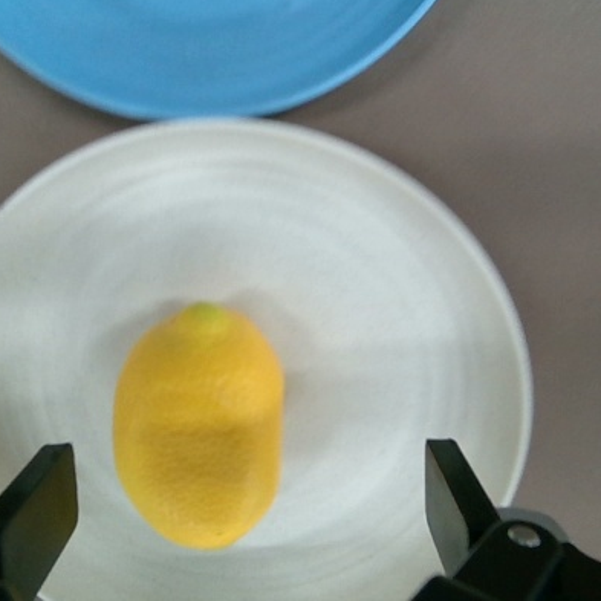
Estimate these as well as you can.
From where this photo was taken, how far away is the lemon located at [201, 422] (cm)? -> Around 19.1 centimeters
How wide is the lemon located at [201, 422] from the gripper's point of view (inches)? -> Around 2.2 inches
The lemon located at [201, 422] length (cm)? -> Around 8.1 centimeters
